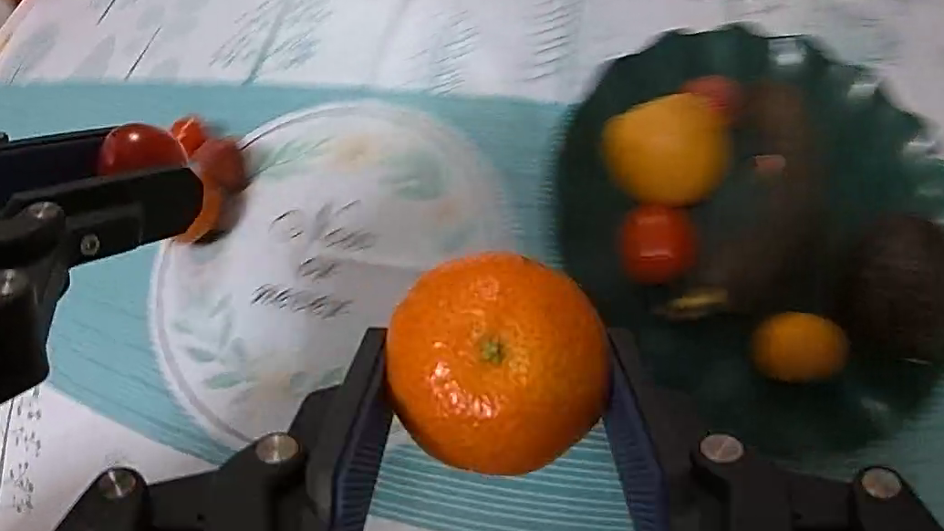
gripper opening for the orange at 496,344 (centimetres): 4.2
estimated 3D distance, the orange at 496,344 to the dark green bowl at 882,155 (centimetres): 28.1
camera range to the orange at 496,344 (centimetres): 9.5
